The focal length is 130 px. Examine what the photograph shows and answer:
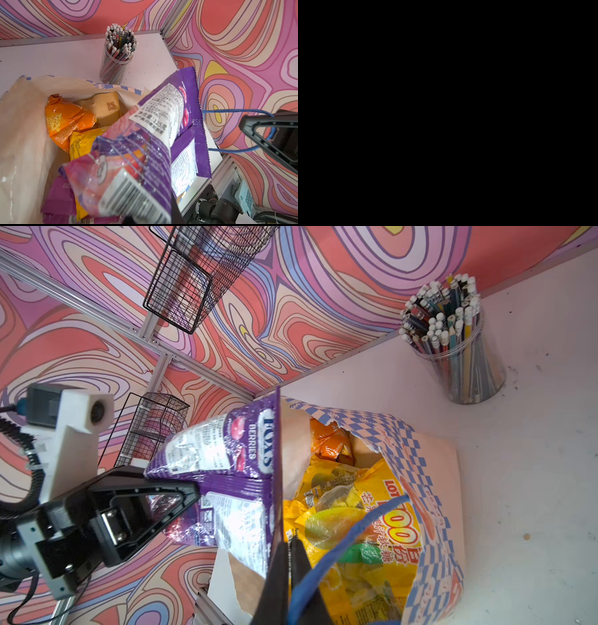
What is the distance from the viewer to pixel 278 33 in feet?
1.242

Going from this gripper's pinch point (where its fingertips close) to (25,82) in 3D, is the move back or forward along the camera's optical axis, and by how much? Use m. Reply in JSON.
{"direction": "forward", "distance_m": 0.050}

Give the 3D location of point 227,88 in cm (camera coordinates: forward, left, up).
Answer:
(55.5, -35.1, 10.0)

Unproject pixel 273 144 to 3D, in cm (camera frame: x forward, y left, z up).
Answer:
(16.6, -16.7, -4.1)

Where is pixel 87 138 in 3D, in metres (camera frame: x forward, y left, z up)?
(0.236, 0.115, -0.046)

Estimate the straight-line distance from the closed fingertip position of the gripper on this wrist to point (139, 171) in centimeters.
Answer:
3.5

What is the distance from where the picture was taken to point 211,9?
1.644 ft

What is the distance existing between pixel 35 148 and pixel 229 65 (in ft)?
2.148

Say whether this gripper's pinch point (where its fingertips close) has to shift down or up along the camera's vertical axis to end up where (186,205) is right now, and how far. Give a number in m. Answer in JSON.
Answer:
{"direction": "down", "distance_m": 0.284}

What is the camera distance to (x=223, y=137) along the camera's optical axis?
0.654 meters

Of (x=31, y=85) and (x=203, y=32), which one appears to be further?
(x=203, y=32)

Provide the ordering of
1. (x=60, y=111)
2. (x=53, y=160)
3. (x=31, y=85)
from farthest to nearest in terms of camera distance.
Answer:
1. (x=53, y=160)
2. (x=60, y=111)
3. (x=31, y=85)

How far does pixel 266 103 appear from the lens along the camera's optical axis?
1.508 ft

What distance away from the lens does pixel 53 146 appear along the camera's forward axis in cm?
27.3

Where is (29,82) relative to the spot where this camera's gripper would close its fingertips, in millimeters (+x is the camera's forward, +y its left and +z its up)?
(55, 143, 82)

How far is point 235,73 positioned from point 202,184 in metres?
0.455

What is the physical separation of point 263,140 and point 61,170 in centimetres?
21.1

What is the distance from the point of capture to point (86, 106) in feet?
0.965

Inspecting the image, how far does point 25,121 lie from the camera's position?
0.590 ft

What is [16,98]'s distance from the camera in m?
0.149

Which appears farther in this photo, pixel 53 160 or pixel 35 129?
pixel 53 160

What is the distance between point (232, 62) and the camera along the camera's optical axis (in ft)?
1.647

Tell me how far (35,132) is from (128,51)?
251mm

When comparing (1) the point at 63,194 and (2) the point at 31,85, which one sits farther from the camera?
(1) the point at 63,194

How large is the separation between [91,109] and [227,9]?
0.582 metres

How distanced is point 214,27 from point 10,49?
71.4cm

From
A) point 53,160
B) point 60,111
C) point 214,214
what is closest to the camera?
point 60,111
